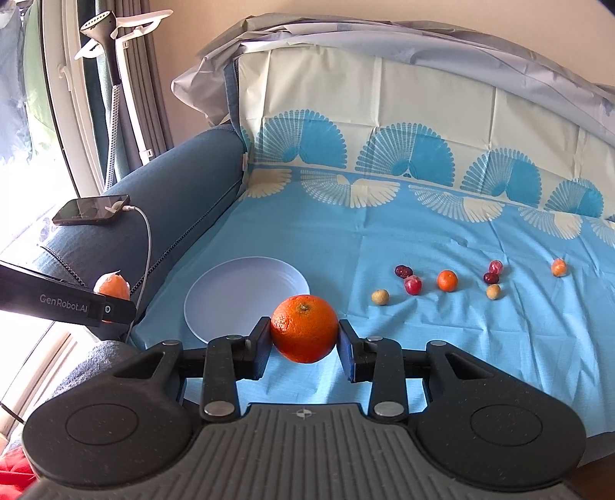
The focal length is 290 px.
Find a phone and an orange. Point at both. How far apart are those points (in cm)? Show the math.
Phone: pixel (99, 209), depth: about 40.2 cm
Orange: pixel (304, 323), depth: about 12.8 cm
Difference across the image: about 37.6 cm
Depth difference = 40.2 - 12.8 = 27.4 cm
Total distance = sqrt(difference across the image^2 + depth difference^2) = sqrt(37.6^2 + 27.4^2) = 46.5 cm
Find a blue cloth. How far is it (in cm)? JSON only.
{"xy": [547, 332], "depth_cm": 35.0}
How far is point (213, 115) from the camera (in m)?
0.819
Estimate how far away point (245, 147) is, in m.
0.785
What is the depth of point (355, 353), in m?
0.097
